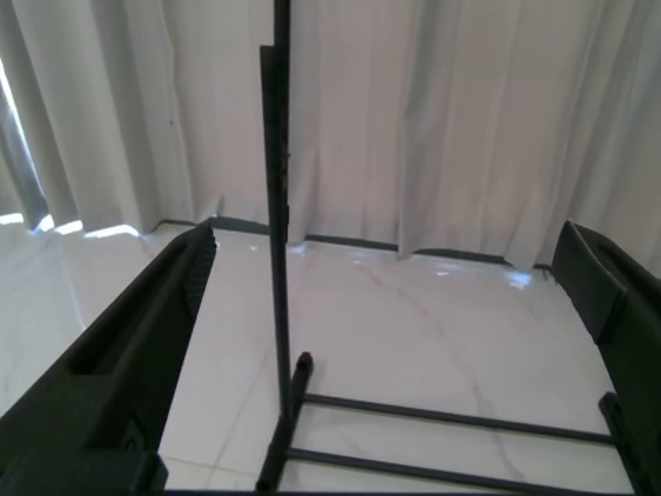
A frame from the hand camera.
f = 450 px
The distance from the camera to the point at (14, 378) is 3.4 ft.
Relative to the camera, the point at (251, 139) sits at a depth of 4.9 ft.
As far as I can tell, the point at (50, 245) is 5.0 ft from the camera.
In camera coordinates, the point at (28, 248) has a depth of 4.9 ft.
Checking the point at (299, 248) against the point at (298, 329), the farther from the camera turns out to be the point at (299, 248).
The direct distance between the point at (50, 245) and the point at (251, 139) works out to 2.5 ft.
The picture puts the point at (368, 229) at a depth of 5.2 ft.
